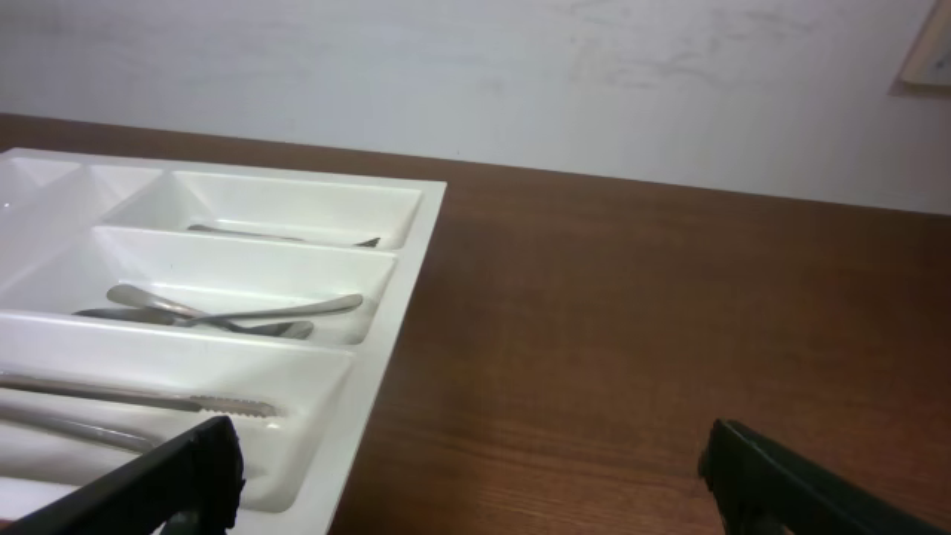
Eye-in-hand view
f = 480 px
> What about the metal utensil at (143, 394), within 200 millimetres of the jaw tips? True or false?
false
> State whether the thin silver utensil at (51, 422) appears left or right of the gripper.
left
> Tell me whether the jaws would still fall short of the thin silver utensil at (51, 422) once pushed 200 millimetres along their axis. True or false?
false
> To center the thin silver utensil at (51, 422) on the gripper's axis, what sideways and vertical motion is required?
left 245 millimetres, down 127 millimetres
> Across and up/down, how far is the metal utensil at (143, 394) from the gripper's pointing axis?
left 205 millimetres, down 125 millimetres
